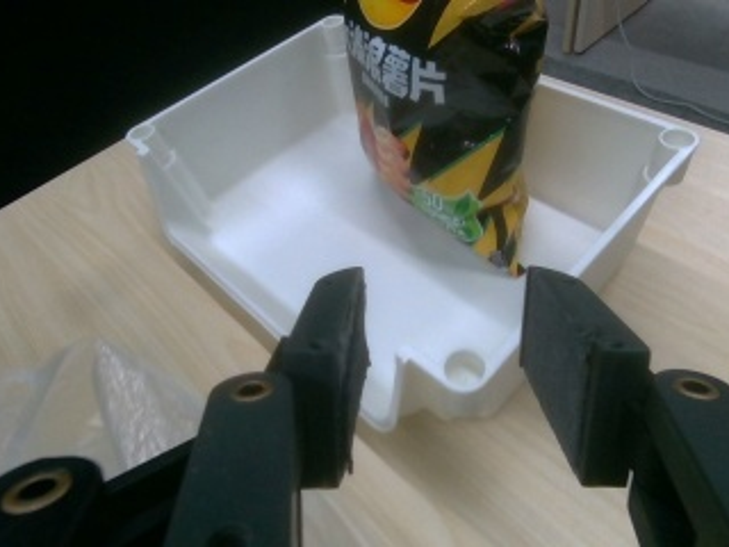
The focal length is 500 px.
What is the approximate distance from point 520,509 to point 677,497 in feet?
0.59

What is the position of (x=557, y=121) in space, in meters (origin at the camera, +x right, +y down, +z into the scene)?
(0.119, -0.094, 0.297)

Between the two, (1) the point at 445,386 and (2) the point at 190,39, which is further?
(2) the point at 190,39

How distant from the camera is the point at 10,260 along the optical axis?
1.332ft

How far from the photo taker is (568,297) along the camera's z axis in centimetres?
8.6

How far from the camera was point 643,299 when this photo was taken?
10.91 inches

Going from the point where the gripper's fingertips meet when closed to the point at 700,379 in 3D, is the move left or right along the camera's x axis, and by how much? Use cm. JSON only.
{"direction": "right", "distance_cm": 3.1}

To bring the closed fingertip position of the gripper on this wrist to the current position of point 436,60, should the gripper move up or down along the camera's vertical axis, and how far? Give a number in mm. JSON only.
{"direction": "up", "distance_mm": 106}

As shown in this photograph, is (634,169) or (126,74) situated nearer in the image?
(634,169)

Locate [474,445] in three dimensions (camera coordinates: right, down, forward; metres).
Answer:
(0.055, 0.086, 0.244)

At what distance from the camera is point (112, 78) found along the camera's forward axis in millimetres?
1023

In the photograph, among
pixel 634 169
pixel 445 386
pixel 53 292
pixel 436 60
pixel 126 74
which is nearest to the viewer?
pixel 445 386

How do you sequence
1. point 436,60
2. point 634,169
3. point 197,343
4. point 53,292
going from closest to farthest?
1. point 436,60
2. point 634,169
3. point 197,343
4. point 53,292

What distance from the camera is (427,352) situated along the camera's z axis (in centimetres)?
28.1

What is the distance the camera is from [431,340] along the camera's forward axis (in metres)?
0.28

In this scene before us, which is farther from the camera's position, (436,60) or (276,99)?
(276,99)

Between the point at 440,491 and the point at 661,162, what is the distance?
0.20 m

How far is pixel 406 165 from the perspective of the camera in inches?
11.25

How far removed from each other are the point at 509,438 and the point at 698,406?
0.641 feet

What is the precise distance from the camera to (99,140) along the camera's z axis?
1.06m

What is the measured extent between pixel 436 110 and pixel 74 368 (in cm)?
19.2

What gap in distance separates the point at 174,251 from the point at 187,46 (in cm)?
91.1

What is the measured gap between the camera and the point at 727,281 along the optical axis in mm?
275

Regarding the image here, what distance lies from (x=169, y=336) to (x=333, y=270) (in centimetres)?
11.3

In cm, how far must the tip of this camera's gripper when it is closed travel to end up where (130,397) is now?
9.4

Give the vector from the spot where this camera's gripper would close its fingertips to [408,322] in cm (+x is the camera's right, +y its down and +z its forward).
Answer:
(1.0, 2.3, 18.5)

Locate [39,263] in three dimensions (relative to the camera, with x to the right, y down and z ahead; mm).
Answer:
(-249, -8, 399)
